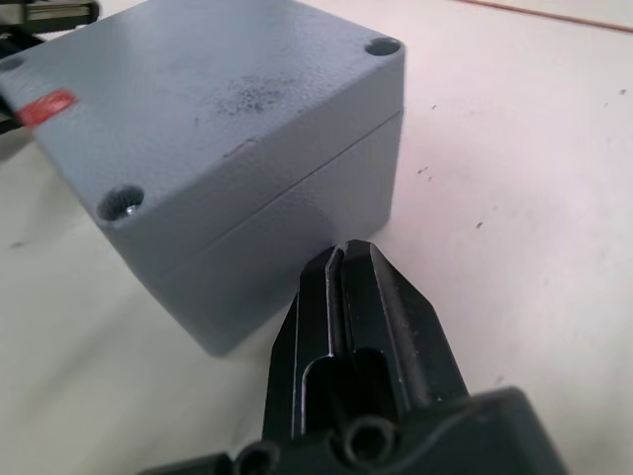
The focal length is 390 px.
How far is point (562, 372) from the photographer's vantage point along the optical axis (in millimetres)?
92

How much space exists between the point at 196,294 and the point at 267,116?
3.8 centimetres

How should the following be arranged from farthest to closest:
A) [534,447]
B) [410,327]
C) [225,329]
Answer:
[225,329], [410,327], [534,447]

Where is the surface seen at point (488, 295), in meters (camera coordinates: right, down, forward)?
(0.045, 0.016, 0.105)

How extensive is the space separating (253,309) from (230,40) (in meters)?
0.065

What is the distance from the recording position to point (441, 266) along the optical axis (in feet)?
0.362

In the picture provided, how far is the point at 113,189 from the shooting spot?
0.062 meters

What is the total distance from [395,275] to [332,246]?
0.071 ft

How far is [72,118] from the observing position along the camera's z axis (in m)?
0.077

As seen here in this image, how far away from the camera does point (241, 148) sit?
66 millimetres

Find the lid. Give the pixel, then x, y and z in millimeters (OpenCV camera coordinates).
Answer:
(228, 89), at (-18, -29, 77)

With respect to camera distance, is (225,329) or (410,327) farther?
(225,329)

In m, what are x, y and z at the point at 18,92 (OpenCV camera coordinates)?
(-0.066, -0.031, 0.084)

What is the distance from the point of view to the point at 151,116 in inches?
2.95

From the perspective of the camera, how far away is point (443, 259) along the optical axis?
4.40 inches

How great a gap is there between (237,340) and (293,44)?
0.073m

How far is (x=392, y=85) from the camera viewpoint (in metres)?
0.082

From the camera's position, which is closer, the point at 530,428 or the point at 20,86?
the point at 530,428
